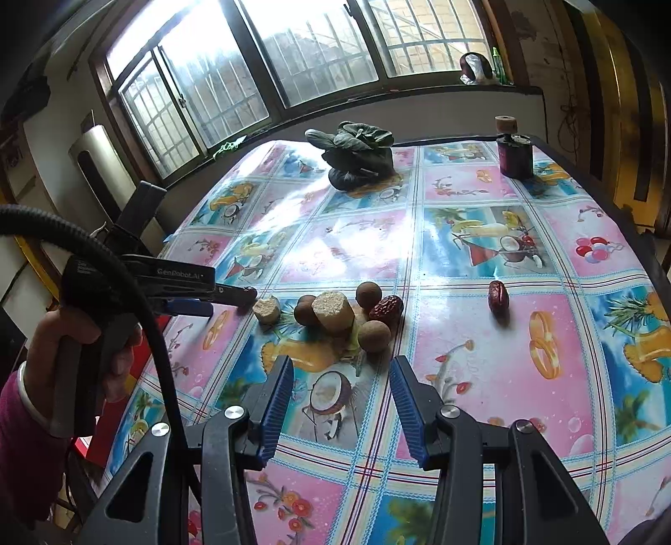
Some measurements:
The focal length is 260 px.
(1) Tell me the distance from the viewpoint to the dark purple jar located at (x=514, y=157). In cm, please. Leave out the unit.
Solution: 26.7
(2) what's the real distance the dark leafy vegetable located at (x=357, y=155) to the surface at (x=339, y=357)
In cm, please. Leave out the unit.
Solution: 34.2
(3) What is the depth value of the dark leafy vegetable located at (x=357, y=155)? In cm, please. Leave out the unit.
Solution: 38.2
